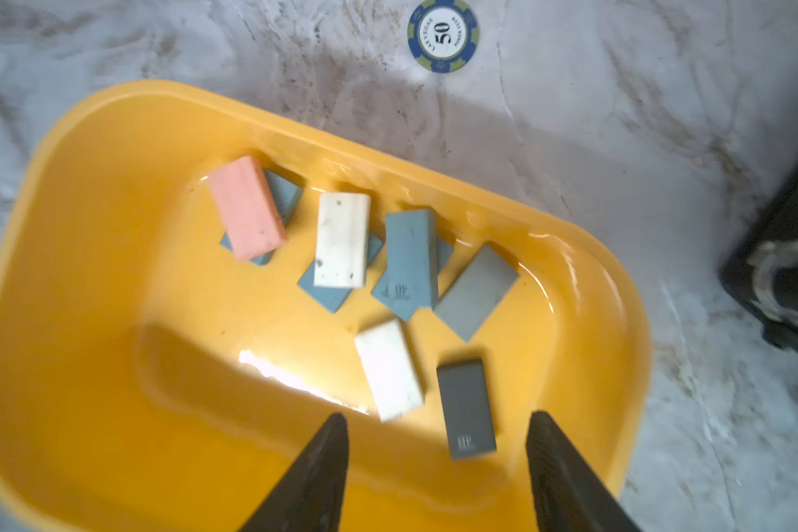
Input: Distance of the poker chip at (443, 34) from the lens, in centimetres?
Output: The distance from the camera to the poker chip at (443, 34) is 19.2 cm.
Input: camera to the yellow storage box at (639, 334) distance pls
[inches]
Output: From where the picture was taken, the yellow storage box at (639, 334) is about 4.9 in away.
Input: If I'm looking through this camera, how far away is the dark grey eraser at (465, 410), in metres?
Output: The camera is separated from the dark grey eraser at (465, 410) by 0.179 m.
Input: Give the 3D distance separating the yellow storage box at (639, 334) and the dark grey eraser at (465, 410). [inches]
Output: In the real scene, the yellow storage box at (639, 334) and the dark grey eraser at (465, 410) are separated by 3.7 in, point to point.
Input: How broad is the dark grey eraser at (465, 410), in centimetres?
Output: A gripper closing on the dark grey eraser at (465, 410) needs an opening of about 2.5 cm.
